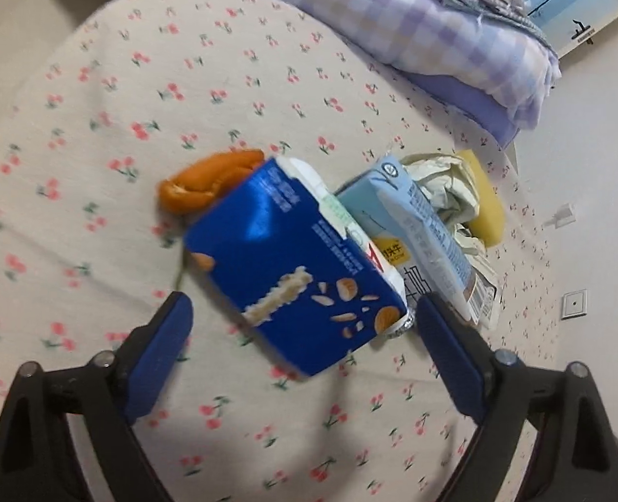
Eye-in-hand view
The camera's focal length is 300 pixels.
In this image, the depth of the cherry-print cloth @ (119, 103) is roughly fourteen centimetres.
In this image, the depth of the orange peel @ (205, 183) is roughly fourteen centimetres.
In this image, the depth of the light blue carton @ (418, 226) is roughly fifteen centimetres.
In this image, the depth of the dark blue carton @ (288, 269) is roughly twelve centimetres.
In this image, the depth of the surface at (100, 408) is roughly five centimetres.
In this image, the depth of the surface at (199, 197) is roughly thirteen centimetres.
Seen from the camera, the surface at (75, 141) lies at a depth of twelve centimetres.
